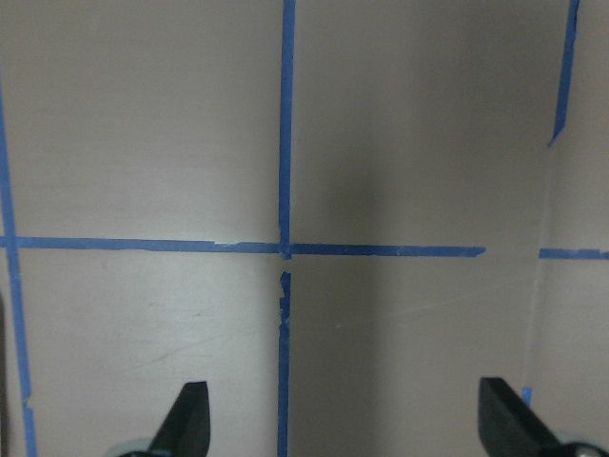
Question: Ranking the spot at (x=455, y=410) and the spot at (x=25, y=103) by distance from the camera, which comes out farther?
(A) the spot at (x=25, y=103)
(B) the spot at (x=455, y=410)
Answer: B

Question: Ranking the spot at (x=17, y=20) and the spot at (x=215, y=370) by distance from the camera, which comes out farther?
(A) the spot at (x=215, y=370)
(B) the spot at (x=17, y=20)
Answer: A

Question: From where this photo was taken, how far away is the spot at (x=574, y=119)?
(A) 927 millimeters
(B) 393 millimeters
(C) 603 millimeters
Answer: B

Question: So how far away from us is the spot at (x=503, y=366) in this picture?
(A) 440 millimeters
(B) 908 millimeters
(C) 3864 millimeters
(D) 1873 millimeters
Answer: A

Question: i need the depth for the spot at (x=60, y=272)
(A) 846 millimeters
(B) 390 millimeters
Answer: B

